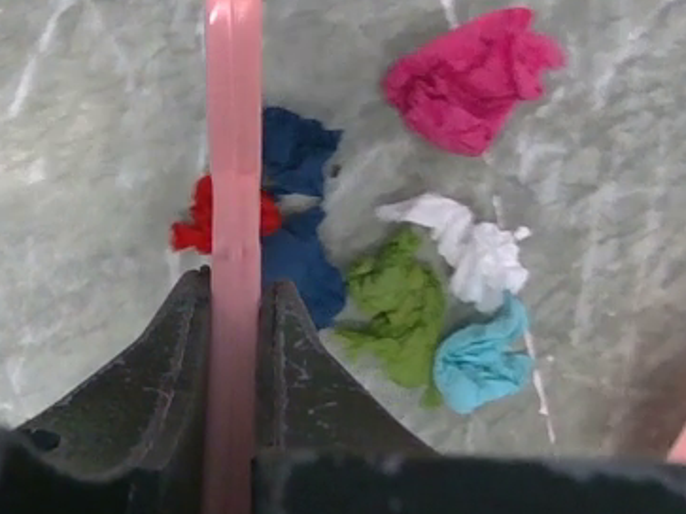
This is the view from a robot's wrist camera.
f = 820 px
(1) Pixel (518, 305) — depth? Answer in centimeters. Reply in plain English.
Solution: 35.2 cm from the camera.
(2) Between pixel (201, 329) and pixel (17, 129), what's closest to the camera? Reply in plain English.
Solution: Pixel (201, 329) is the nearer one.
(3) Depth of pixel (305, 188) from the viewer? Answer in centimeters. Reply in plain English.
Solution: About 33.1 cm from the camera.
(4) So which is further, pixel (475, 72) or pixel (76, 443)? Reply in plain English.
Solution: Probably pixel (475, 72).
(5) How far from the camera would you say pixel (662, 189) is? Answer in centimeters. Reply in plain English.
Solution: 39.8 cm or so.
